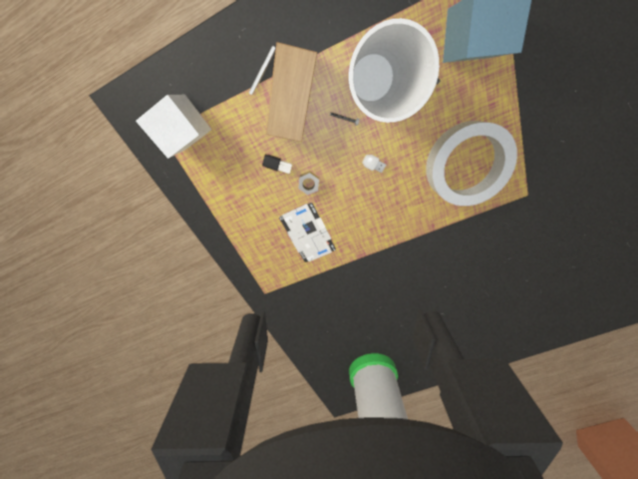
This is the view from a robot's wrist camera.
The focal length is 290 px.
Question: Tell me the distance from the viewpoint to the plug @ [275, 164].
a. 30.9 inches
b. 14.6 inches
Answer: b

Question: What's the distance from my viewpoint to the card @ [307, 233]?
a. 12.0 inches
b. 16.9 inches
c. 8.5 inches
d. 6.0 inches
Answer: b

Question: Tell me how far into the scene the cup @ [394, 70] sits, measured from the camera.
a. 21.3 inches
b. 12.9 inches
Answer: b

Question: How far from the camera would you say the block @ [290, 91] is?
a. 12.2 inches
b. 20.2 inches
c. 33.3 inches
d. 7.4 inches
Answer: a

Question: Can you estimate how far the plug @ [275, 164] is from the nut @ [313, 178]?
a. 3.3 inches
b. 2.0 inches
c. 1.2 inches
d. 5.4 inches
Answer: b

Question: Is the nut @ [313, 178] farther from the camera than the spot at [72, 107], or is it the other way around?
a. the nut @ [313, 178]
b. the spot at [72, 107]
Answer: b

Question: What's the distance between the cup @ [394, 70] and the spot at [464, 22]?
a. 6.3 inches
b. 2.9 inches
Answer: b

Question: How far would I have to move to get from the USB stick @ [373, 163] to the card @ [307, 233] in a straight line?
a. 5.3 inches
b. 3.0 inches
Answer: a

